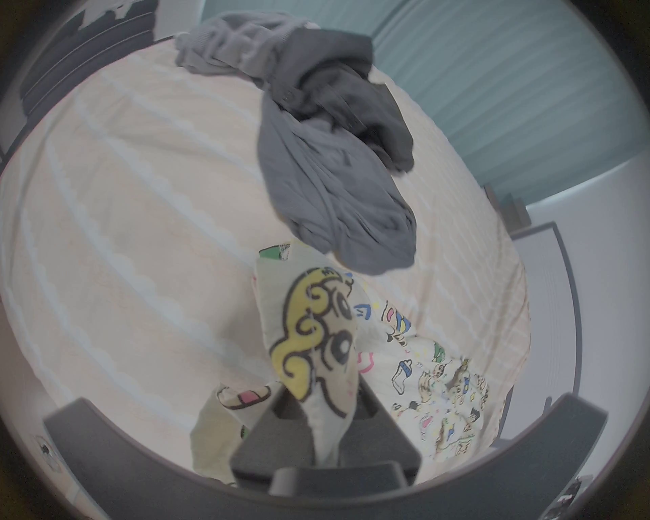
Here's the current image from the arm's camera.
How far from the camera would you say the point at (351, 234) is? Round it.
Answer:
I'd estimate 7 inches.
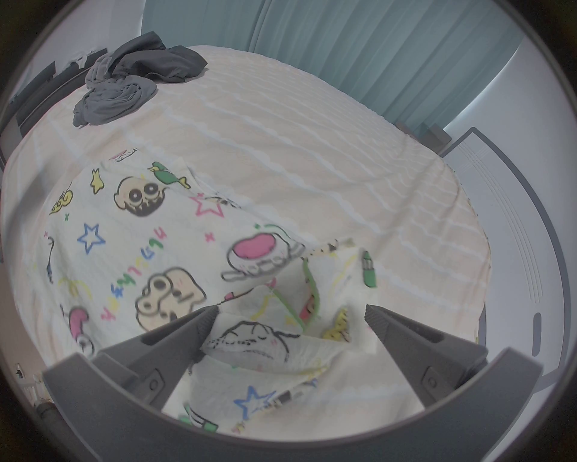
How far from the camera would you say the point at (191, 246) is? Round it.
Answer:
I'd estimate 4 inches.
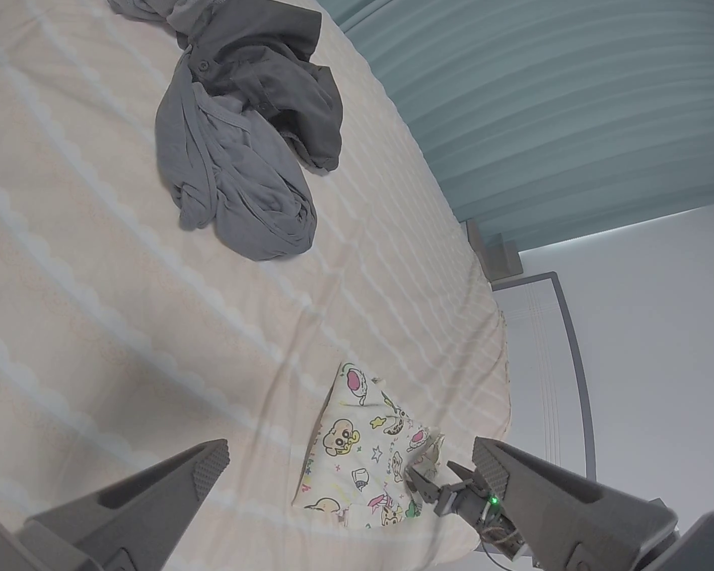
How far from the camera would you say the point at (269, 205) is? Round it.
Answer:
I'd estimate 11 inches.
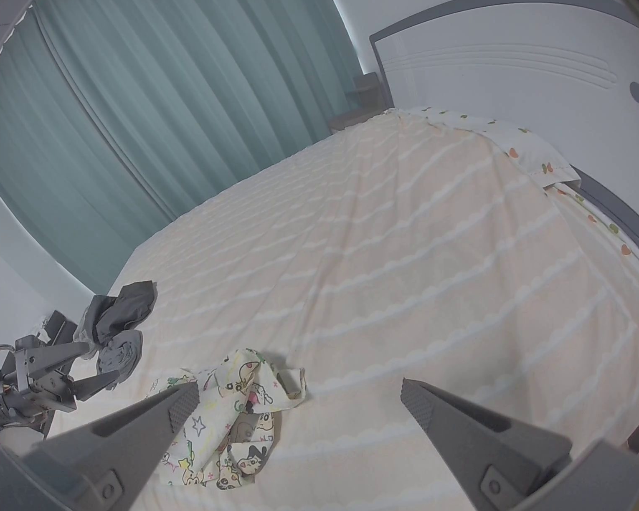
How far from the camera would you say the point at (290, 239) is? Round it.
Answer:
I'd estimate 21 inches.
